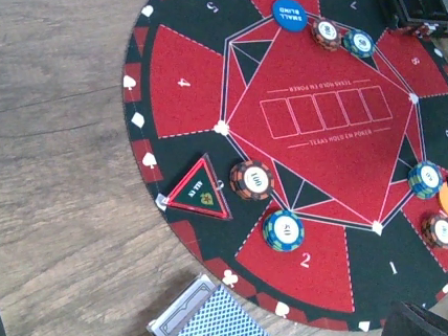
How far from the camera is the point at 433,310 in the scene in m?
0.461

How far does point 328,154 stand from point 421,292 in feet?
0.596

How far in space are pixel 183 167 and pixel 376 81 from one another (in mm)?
299

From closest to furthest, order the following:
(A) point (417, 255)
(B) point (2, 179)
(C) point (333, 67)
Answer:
1. (B) point (2, 179)
2. (A) point (417, 255)
3. (C) point (333, 67)

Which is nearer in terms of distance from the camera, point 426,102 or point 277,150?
point 277,150

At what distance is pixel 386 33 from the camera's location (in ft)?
1.933

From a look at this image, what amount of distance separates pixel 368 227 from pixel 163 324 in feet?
0.839

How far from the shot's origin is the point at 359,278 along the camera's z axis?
434 millimetres

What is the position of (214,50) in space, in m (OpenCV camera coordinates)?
(-0.012, -0.130, 0.461)

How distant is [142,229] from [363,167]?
0.891ft

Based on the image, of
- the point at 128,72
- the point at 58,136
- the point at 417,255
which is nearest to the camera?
the point at 58,136

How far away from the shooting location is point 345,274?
1.407 feet

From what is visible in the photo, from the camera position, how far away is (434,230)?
481mm

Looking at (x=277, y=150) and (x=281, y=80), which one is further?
(x=281, y=80)

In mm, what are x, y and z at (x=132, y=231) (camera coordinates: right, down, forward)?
(-82, 57, 359)

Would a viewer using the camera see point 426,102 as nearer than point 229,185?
No

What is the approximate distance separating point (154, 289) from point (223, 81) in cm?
23.1

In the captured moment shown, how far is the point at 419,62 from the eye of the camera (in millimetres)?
596

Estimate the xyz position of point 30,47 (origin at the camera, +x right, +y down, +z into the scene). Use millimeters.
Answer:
(-184, -115, 380)

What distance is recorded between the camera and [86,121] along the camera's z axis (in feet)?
1.235

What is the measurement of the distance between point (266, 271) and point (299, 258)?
4.1 cm

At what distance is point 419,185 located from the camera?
500 mm

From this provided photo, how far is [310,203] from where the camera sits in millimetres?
442
